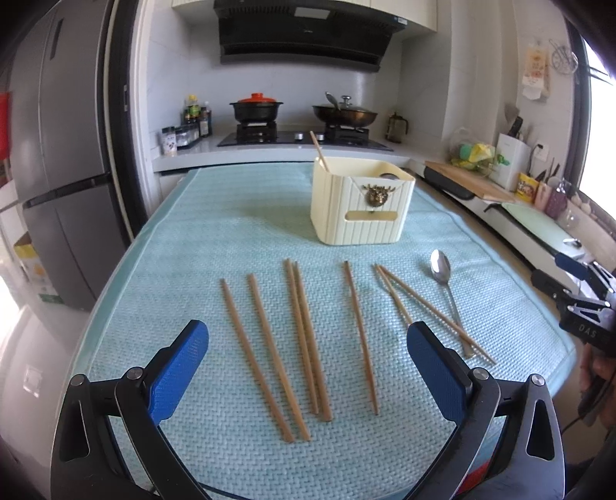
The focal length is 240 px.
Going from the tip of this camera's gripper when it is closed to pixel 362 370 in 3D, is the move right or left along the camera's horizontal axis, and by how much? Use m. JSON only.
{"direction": "right", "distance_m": 0.059}

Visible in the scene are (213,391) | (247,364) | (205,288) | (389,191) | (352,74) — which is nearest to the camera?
(213,391)

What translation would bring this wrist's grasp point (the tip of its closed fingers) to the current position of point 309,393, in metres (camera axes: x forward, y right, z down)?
(0.068, 0.003, 0.097)

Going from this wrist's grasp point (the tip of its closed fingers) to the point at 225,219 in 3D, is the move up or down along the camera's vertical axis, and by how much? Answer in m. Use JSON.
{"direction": "up", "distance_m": 0.108}

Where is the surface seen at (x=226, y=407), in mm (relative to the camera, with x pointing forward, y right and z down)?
(180, -74, 142)

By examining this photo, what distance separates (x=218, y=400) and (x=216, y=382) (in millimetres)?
20

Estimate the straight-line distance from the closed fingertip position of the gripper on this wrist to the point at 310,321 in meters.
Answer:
0.144

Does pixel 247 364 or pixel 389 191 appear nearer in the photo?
pixel 247 364

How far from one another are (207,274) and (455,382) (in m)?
0.333

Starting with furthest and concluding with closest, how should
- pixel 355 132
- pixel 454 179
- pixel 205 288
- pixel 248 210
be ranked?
1. pixel 355 132
2. pixel 454 179
3. pixel 248 210
4. pixel 205 288

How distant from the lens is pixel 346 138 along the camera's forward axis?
101.0 centimetres

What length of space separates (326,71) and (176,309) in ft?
4.620

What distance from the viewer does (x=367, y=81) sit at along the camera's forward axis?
3.683 ft

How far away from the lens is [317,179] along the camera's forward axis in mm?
400

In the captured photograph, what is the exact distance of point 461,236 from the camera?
0.475 metres

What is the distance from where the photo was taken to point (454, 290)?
32.7 cm

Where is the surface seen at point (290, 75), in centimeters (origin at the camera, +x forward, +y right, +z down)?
(106.1, -9.0, -100.5)

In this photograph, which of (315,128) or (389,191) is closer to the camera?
(389,191)

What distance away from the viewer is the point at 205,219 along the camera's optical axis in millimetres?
462

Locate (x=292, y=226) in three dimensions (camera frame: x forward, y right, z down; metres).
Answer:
(0.453, -0.026, -0.053)

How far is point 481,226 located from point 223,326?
0.677 meters

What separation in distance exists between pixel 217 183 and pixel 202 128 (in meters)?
0.679

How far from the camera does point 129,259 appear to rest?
341 mm

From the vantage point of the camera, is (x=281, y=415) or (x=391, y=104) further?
(x=391, y=104)

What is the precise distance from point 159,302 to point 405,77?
5.243 ft

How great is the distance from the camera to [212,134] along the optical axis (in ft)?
3.845

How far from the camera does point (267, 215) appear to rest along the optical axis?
487 mm
